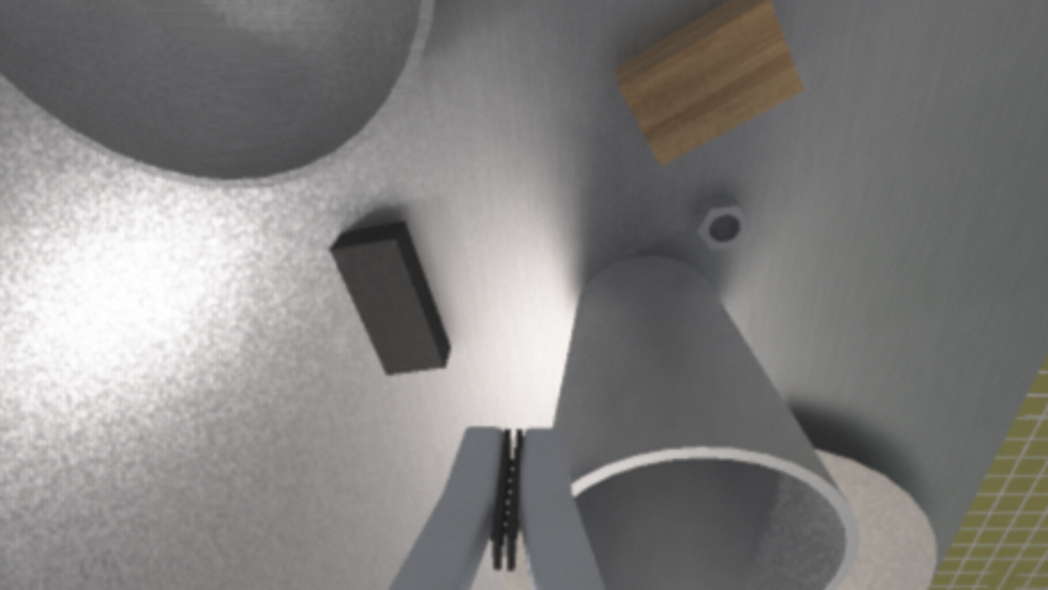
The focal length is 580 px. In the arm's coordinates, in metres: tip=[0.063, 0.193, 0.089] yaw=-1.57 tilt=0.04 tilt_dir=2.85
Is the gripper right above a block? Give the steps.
Block: pixel (392, 298)
Spot straight below the gripper: (536, 245)
Gap right in the image ≈ -0.052 m
Gap up in the image ≈ -0.016 m
Image right, in the arm's axes = (cos(yaw), sin(yaw)) = (cos(-1.57), sin(-1.57)) = (0.001, -1.000)
Image up, in the arm's axes = (-sin(yaw), cos(yaw)) = (1.000, 0.001)
Move = gap right · image right + gap up · image up = -0.052 · (0.001, -1.000) + (-0.016) · (1.000, 0.001) = (-0.016, 0.052) m
Goal = tip + move = (0.063, 0.193) + (-0.016, 0.052) = (0.047, 0.245) m
Length of the move = √((-0.016)² + 0.052²) = 0.054 m
Lined up (within 0.02 m)? 0.054 ≥ 0.02, so no
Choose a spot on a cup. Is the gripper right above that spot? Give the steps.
Cup: pixel (692, 515)
Spot straight below the gripper: (536, 245)
Gap right in the image ≈ 0.054 m
Gap up in the image ≈ -0.062 m
Image right, in the arm's axes = (cos(yaw), sin(yaw)) = (cos(-1.57), sin(-1.57)) = (0.001, -1.000)
Image up, in the arm's axes = (-sin(yaw), cos(yaw)) = (1.000, 0.001)
Move = gap right · image right + gap up · image up = 0.054 · (0.001, -1.000) + (-0.062) · (1.000, 0.001) = (-0.062, -0.054) m
Goal = tip + move = (0.063, 0.193) + (-0.062, -0.054) = (0.001, 0.139) m
Length of the move = √((-0.062)² + (-0.054)²) = 0.082 m
Lined up (within 0.02 m)? 0.082 ≥ 0.02, so no
